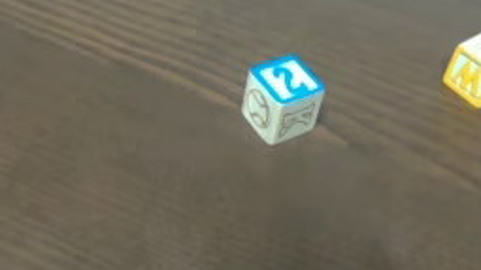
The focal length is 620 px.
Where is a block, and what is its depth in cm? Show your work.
Pixel: (283, 89)
Opposite edges: (251, 69), (310, 128)
Size in pixels = √((310 − 251)² + (128 − 69)²) = 83 px
Real size ≈ 4.4 cm
Depth = focal length × real size ÷ size in pixels = 620 × 4.4 ÷ 83 = 32.9 cm
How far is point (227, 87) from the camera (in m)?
0.344
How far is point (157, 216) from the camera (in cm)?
27.5
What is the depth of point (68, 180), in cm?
28.1
